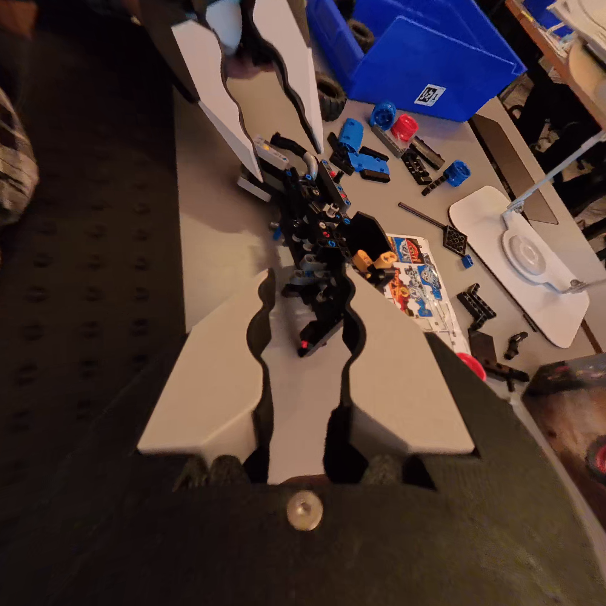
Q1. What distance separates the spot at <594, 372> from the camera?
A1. 26.7 cm.

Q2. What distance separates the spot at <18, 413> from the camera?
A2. 14.2 cm.

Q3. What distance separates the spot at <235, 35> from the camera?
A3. 21.9 cm.

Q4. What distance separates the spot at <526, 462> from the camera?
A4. 6.0 cm.

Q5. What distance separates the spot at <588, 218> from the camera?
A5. 197.6 cm.

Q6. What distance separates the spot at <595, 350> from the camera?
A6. 39.6 cm.

